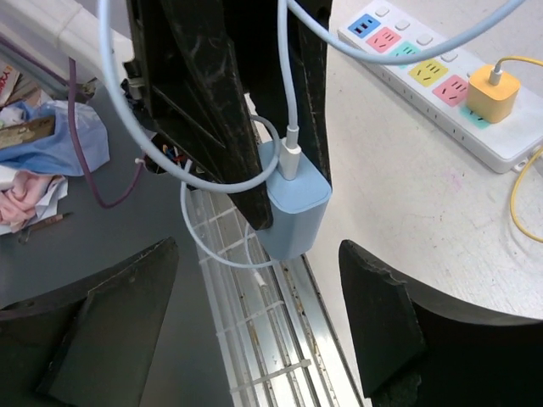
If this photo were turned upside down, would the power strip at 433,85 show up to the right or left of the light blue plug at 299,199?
Left.
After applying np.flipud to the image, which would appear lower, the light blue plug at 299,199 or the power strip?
The power strip.
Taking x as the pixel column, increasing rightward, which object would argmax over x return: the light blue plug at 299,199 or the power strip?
The power strip.
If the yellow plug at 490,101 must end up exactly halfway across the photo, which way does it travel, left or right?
Left.
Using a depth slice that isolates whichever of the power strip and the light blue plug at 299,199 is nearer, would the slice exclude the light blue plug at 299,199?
No.
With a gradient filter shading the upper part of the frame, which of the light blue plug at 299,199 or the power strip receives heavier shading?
The power strip.
